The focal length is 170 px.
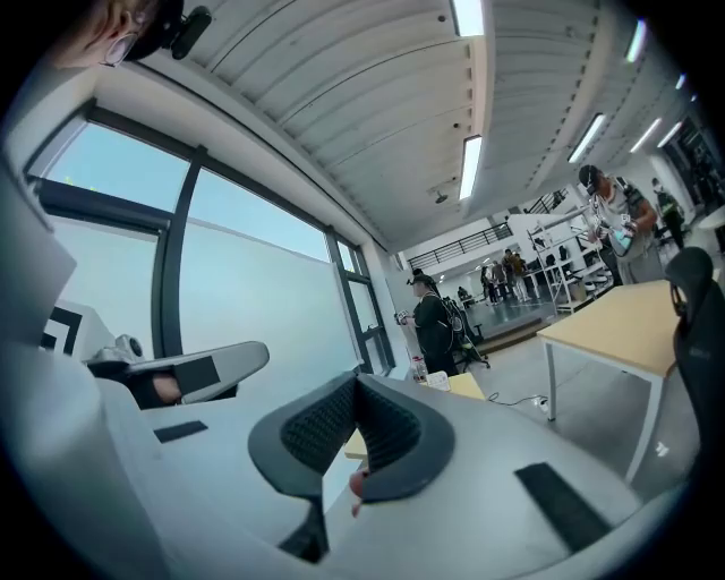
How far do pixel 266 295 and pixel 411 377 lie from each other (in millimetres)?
2155

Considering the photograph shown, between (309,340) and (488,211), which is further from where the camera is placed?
(488,211)

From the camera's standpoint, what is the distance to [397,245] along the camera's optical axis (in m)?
3.94

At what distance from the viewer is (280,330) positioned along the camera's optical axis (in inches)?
44.47

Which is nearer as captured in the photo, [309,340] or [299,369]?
[299,369]

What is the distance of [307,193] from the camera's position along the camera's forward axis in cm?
158.4

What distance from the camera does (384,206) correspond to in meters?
2.59

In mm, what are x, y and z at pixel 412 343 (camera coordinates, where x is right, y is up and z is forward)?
(825, -812, 2472)

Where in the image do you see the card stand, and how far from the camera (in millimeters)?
[436,382], 816 millimeters

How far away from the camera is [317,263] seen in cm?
181.9

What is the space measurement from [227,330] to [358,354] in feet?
4.51

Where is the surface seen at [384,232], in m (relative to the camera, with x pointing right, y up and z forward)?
(0.544, 1.205, 3.458)

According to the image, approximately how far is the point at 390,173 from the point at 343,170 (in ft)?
2.01

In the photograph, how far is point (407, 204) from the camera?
2645 mm

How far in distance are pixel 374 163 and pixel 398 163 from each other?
30.7 centimetres

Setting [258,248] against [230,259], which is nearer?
[230,259]

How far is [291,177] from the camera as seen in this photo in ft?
4.41

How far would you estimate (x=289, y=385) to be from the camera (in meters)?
1.01
